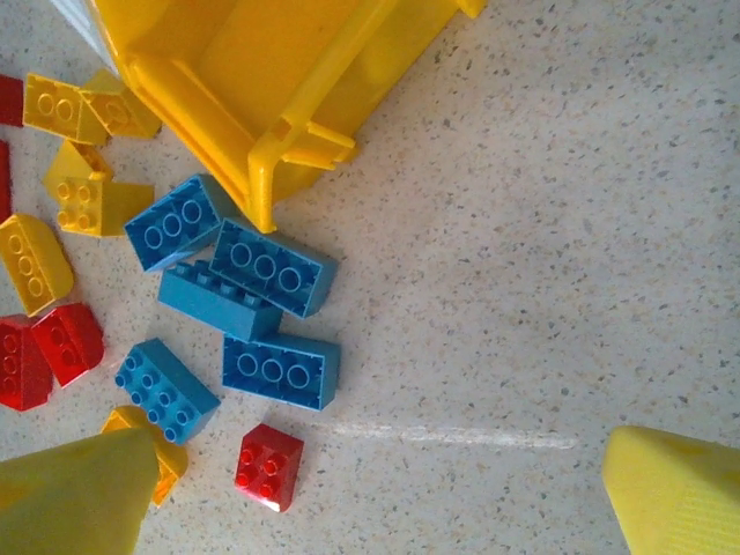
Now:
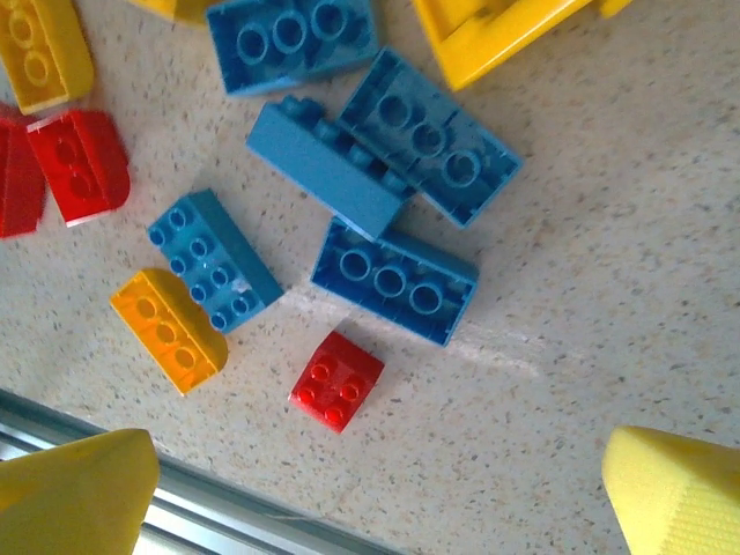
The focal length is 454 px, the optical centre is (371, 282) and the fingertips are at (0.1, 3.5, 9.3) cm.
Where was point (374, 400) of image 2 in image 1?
[306, 476]
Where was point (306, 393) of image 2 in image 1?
[243, 478]
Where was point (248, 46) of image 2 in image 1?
[151, 239]
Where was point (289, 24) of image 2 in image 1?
[171, 220]
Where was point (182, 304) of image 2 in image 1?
[147, 429]
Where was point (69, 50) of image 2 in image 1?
[54, 270]
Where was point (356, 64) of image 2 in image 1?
[213, 232]
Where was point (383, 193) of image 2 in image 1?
[244, 309]
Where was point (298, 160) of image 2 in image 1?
[190, 302]
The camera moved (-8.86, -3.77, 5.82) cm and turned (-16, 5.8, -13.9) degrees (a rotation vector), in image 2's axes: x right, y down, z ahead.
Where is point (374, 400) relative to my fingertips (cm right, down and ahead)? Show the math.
Match in image 1: (306, 476)
Lens distortion: small
With the camera's turn undone = (306, 476) rotated by (16, -5.8, 13.9) degrees = (236, 317)
Parallax in x = 236 - 374 = -138 px
Pixels from centre = 236 - 371 = -135 px
Depth = (focal length * move right - pixels from centre * move ahead) / parallax = (454 * (-8.86) - (-135) * 5.82) / (-138) = (-4022.44 - (-785.7)) / (-138) = -3236.74 / (-138) = 23.5 cm
Right of the camera = (x - centre x) * depth / focal length = (374 - 371) * 23.5 / 454 = 0.2 cm
Down from the camera = (y - centre y) * depth / focal length = (400 - 282) * 23.5 / 454 = 6.1 cm
Offset = (right, down, depth) - fingertips = (0.2, 6.1, 23.5) - (0.1, 3.5, 9.3) = (0.1, 2.6, 14.2) cm
Between the fingers? no
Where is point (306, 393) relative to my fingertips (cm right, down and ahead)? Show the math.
Match in image 1: (243, 478)
Lens distortion: small
With the camera's turn undone = (243, 478) rotated by (16, -5.8, 13.9) degrees = (175, 306)
Parallax in x = 175 - 306 = -131 px
Pixels from centre = 175 - 371 = -196 px
Depth = (focal length * move right - pixels from centre * move ahead) / parallax = (454 * (-8.86) - (-196) * 5.82) / (-131) = (-4022.44 - (-1140.72)) / (-131) = -2881.72 / (-131) = 22.0 cm
Right of the camera = (x - centre x) * depth / focal length = (306 - 371) * 22.0 / 454 = -3.1 cm
Down from the camera = (y - centre y) * depth / focal length = (393 - 282) * 22.0 / 454 = 5.4 cm
Offset = (right, down, depth) - fingertips = (-3.1, 5.4, 22.0) - (0.1, 3.5, 9.3) = (-3.2, 1.9, 12.7) cm
Between the fingers? no
